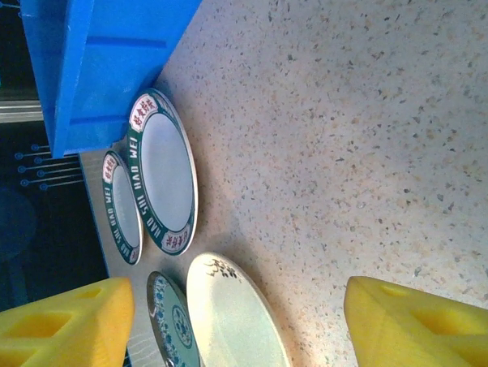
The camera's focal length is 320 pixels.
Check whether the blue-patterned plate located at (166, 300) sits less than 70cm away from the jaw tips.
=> yes
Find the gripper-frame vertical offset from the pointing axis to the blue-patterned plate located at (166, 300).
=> down 26.5cm
